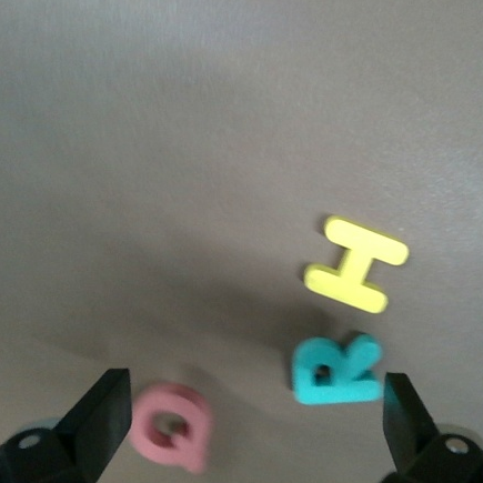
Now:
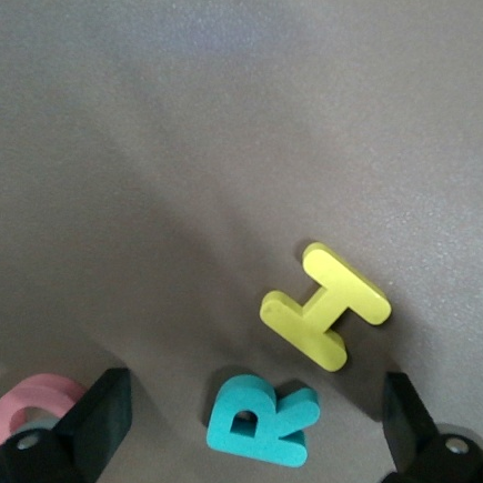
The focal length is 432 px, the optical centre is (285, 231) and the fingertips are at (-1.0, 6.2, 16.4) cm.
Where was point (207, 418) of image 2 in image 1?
[291, 380]
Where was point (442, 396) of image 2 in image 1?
[475, 307]
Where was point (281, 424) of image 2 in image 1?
[351, 368]
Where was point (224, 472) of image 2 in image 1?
[320, 421]
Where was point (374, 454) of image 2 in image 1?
[439, 373]
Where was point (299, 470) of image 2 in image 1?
[377, 401]
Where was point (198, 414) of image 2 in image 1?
[284, 381]
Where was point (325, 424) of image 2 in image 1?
[388, 357]
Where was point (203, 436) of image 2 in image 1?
[294, 396]
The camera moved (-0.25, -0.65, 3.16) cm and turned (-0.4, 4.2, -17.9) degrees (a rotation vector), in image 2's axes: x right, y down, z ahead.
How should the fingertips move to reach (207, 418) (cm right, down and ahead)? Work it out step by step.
Same point in image 1: (291, 380)
Lens distortion: small
Corrected for the turn = (291, 380) rotated by (0.4, -4.2, 17.9) degrees = (214, 367)
Parallax in y = 367 − 418 = -51 px
Pixels from centre = 367 − 231 = 136 px
Depth = (focal length × move down − pixels from centre × move ahead) ÷ parallax = (432 × (-0.65) − 136 × 3.16) ÷ (-51) = (-280.8 − 429.76) ÷ (-51) = -710.56 ÷ (-51) = 13.9 cm
Right of the camera = (x − centre x) × depth ÷ focal length = (207 − 285) × 13.9 ÷ 432 = -2.5 cm
Down from the camera = (y − centre y) × depth ÷ focal length = (418 − 231) × 13.9 ÷ 432 = 6.0 cm
From the fingertips = (right, down, depth) − fingertips = (-2.5, 6.0, 13.9) − (-1.0, 6.2, 16.4) = (-1.5, -0.2, -2.5) cm
Between the fingers? maybe
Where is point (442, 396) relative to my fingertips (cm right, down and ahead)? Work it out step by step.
Same point in image 1: (475, 307)
Lens distortion: small
Corrected for the turn = (475, 307) rotated by (0.4, -4.2, 17.9) degrees = (408, 350)
Parallax in y = 350 − 396 = -46 px
Pixels from centre = 350 − 231 = 119 px
Depth = (focal length × move down − pixels from centre × move ahead) ÷ parallax = (432 × (-0.65) − 119 × 3.16) ÷ (-46) = (-280.8 − 376.04) ÷ (-46) = -656.84 ÷ (-46) = 14.3 cm
Right of the camera = (x − centre x) × depth ÷ focal length = (442 − 285) × 14.3 ÷ 432 = 5.2 cm
Down from the camera = (y − centre y) × depth ÷ focal length = (396 − 231) × 14.3 ÷ 432 = 5.5 cm
From the fingertips = (right, down, depth) − fingertips = (5.2, 5.5, 14.3) − (-1.0, 6.2, 16.4) = (6.2, -0.7, -2.1) cm
Between the fingers? no
